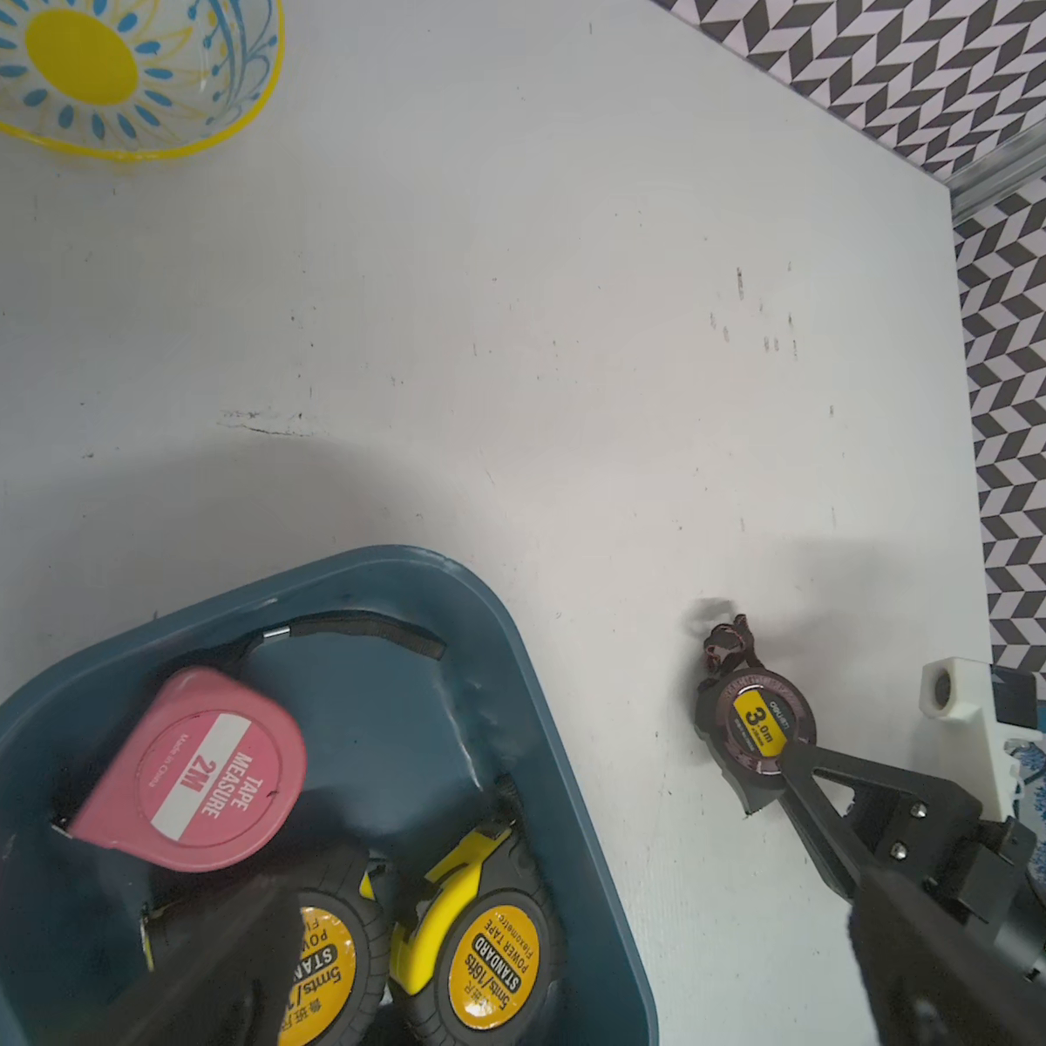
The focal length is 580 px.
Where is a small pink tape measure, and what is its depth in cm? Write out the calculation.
Position in the image: (193, 797)
Edges: (128, 738), (270, 838)
Size in the image = sqrt((270 - 128)^2 + (838 - 738)^2) = 174 px
Actual size ≈ 5.7 cm
Distance from the camera = focal length * actual size / size in the image = 580 * 5.7 / 174 = 19.0 cm
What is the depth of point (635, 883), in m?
0.332
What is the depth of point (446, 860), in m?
0.244
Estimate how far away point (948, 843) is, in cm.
26.4
